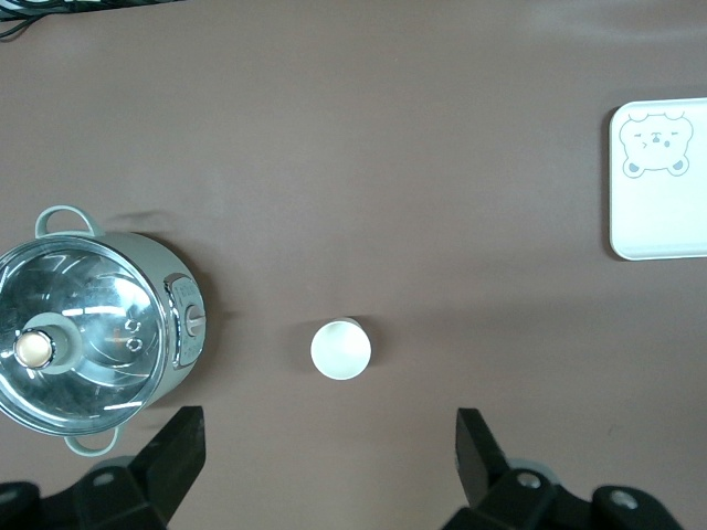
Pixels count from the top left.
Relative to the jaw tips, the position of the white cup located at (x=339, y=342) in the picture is higher.
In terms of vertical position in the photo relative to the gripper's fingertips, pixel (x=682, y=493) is further down.
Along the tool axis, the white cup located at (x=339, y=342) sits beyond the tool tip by 38.8 cm.
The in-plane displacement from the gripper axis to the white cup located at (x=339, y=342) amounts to 1.3 cm to the left and 6.7 cm down.
